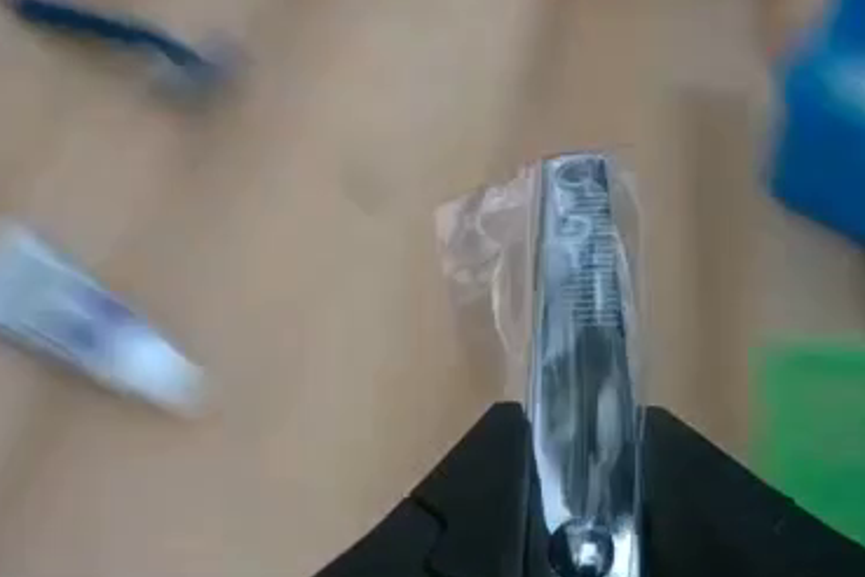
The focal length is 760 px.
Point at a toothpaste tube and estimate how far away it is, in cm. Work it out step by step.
Pixel: (15, 287)
Edge pixels: (58, 360), (98, 283)
Size in pixels = sqrt((98 - 58)^2 + (360 - 283)^2) = 87 px
Actual size ≈ 2.7 cm
Depth = focal length * actual size / size in pixels = 760 * 2.7 / 87 = 23.6 cm
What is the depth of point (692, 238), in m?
0.296
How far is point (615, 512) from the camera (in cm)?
9.2
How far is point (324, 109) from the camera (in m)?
0.317
